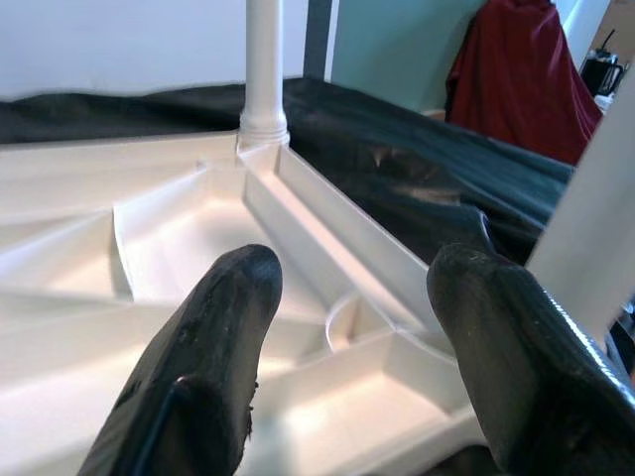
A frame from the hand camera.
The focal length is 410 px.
Quick one: depth of the point at 71,110?
A. 34.7 inches B. 72.2 inches C. 8.0 inches D. 16.6 inches
Answer: D
Let me know the depth of the point at 41,281.
A. 7.9 inches B. 16.2 inches C. 3.9 inches
Answer: A
What's the camera depth reading for the point at 325,18?
A. 60.8 inches B. 31.1 inches C. 8.2 inches D. 15.9 inches
Answer: B
I'd like to know which is nearer the camera: the point at 211,273 or the point at 196,243.
A. the point at 196,243 B. the point at 211,273
Answer: B
which is deeper the point at 507,309 or the point at 191,233
A. the point at 191,233 B. the point at 507,309
Answer: A
need distance the point at 71,110 to the point at 41,281
A. 11.8 inches B. 5.7 inches C. 49.3 inches D. 24.1 inches
Answer: A
What is the direct line distance between the point at 196,243 and the point at 211,273?
A. 1.9 inches B. 3.8 inches C. 7.5 inches
Answer: C
